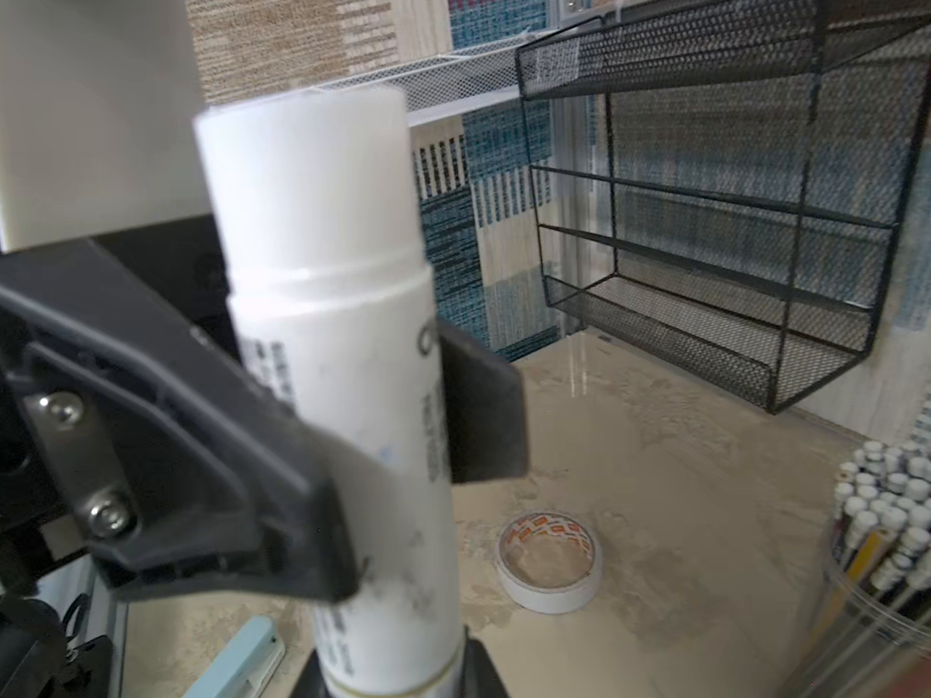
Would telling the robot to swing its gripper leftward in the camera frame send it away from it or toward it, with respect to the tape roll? away from it
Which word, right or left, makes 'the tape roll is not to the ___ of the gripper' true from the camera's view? left
